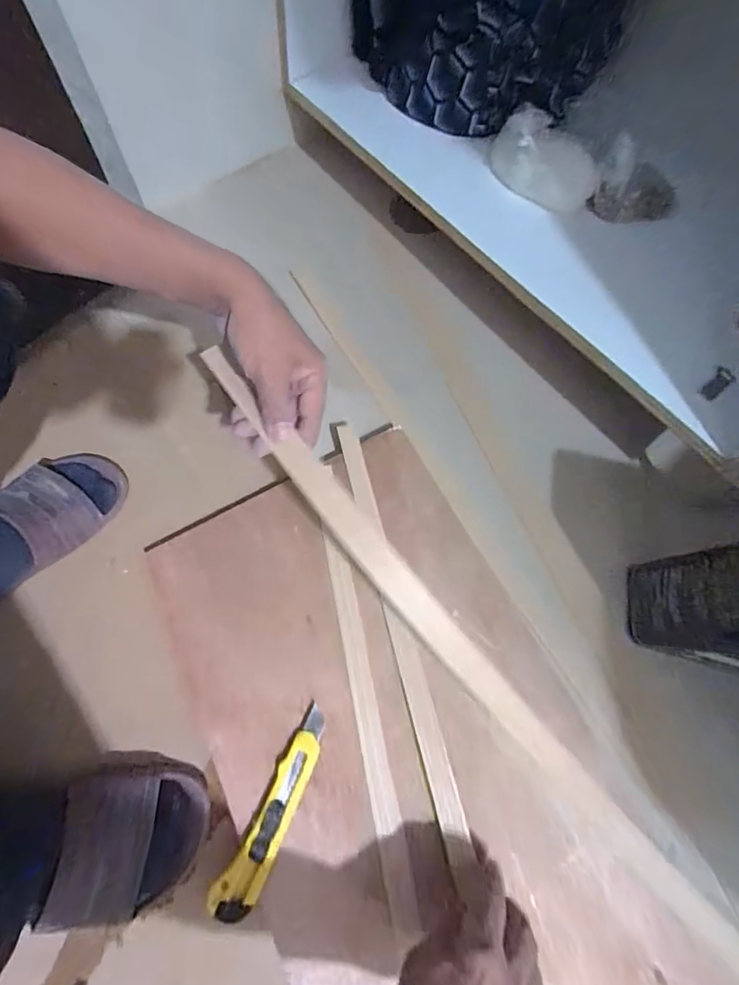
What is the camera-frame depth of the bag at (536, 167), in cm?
54.9
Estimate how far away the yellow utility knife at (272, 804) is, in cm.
41.1
